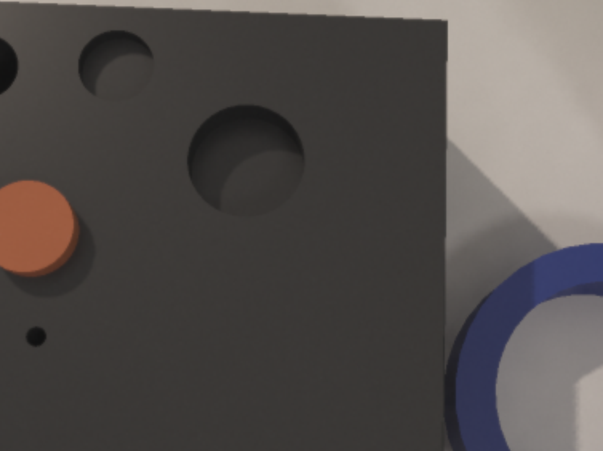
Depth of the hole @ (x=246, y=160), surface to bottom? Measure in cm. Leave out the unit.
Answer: 1.1
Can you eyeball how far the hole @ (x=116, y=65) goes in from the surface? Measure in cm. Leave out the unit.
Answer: 0.5
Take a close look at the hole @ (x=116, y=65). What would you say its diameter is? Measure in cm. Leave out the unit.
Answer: 2.2
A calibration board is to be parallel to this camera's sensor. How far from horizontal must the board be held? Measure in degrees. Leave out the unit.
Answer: 15
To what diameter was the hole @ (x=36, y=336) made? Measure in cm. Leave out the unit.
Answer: 0.6
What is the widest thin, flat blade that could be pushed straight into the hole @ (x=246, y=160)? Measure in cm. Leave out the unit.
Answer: 3.3
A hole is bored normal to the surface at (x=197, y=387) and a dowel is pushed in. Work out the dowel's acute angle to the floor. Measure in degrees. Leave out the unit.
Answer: 90
